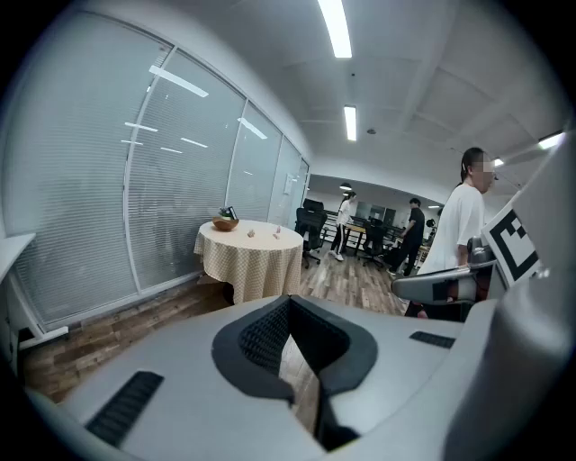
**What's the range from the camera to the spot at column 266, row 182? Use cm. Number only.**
231

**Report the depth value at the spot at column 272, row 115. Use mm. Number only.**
1847

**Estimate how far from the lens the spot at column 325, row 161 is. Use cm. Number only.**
384

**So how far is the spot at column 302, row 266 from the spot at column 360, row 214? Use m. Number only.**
2.99

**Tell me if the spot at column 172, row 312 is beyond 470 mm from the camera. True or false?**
True.

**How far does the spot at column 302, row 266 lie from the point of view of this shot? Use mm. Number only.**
2359

